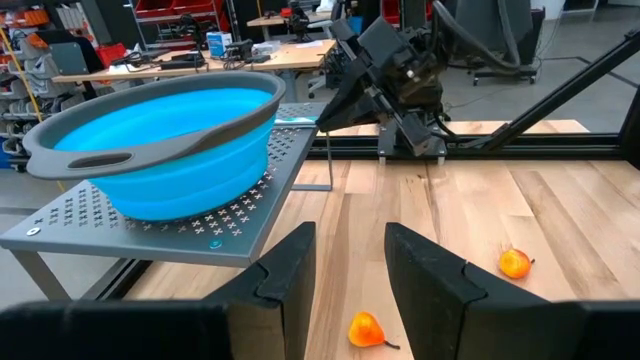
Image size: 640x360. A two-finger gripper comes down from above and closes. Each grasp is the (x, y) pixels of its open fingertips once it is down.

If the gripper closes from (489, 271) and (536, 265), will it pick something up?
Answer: Yes

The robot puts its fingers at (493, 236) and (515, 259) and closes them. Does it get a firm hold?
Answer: No

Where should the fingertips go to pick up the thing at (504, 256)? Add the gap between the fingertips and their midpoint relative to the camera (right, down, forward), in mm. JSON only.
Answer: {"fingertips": [[489, 260], [538, 277]], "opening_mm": 51, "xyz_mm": [222, 99, 374]}

